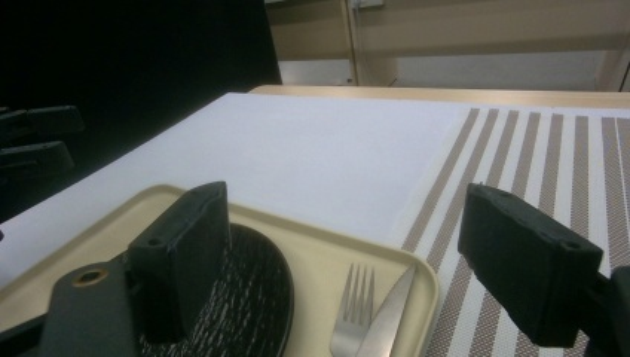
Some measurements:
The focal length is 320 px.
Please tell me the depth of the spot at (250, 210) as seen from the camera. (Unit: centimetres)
Looks like 33.8 cm.
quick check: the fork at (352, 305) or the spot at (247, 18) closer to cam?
I'd say the fork at (352, 305).
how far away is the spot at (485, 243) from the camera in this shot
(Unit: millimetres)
The camera is 88 mm from the spot at (485, 243).
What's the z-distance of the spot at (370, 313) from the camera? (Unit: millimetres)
229 mm.
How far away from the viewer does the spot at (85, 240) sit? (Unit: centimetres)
Its depth is about 36.0 cm.
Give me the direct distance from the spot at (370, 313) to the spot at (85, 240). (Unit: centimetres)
About 32.6 cm apart.
